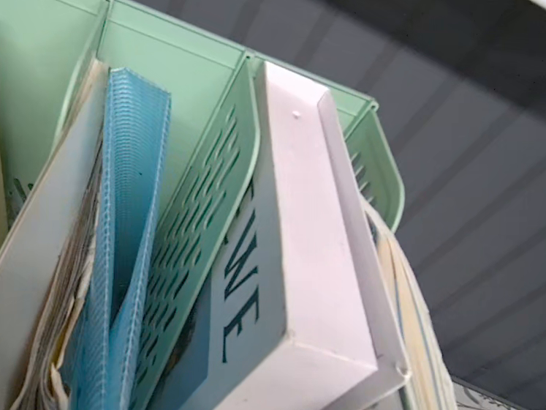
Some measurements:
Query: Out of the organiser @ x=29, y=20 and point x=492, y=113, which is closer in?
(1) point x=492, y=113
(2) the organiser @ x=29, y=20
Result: (2) the organiser @ x=29, y=20
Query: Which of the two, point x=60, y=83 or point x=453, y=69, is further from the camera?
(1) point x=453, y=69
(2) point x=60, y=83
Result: (1) point x=453, y=69
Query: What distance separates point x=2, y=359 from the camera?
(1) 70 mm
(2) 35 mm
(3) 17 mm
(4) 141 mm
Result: (4) 141 mm
